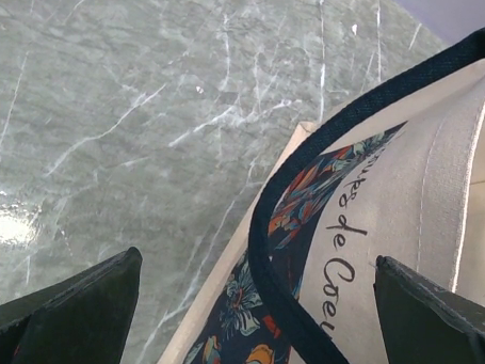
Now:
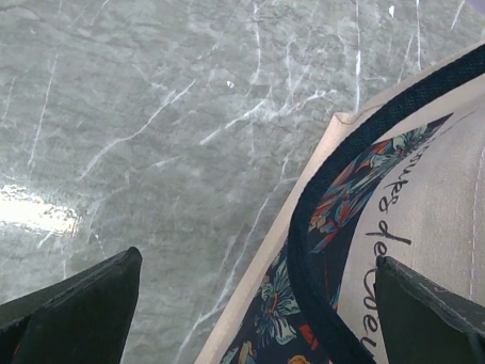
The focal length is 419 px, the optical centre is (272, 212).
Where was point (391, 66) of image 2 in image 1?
[354, 80]
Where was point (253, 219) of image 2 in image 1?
[219, 220]
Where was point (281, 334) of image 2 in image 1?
[246, 326]
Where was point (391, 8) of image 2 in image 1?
[354, 26]
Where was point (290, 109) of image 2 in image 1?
[257, 116]
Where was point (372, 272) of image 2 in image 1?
[332, 262]
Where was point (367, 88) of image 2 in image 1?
[330, 99]
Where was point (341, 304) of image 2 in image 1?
[303, 294]
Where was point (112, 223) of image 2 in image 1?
[79, 220]
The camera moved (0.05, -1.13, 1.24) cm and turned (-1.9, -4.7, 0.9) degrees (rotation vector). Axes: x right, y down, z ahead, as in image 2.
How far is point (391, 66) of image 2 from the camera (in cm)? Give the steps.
Match in image 1: (354, 80)
Lens distortion: small
With the camera's turn undone = (354, 80) rotated by (1.9, 4.7, -0.9) degrees = (389, 60)
Parallax in y = 60 − 66 = -6 px, too small to triangulate
Depth by eye ≈ 49.1 cm
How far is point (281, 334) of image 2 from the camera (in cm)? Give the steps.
Match in image 1: (246, 326)
Lens distortion: small
With the camera's turn undone = (246, 326) rotated by (1.9, 4.7, -0.9) degrees = (282, 311)
Parallax in y = 311 − 334 = -23 px
Pixels from centre = 311 − 212 = 99 px
Depth = (focal length × move down − pixels from centre × move ahead) / parallax = (419 × (-1.13) − 99 × 1.24) / (-23) = (-473.47 − 122.76) / (-23) = -596.23 / (-23) = 25.9 cm
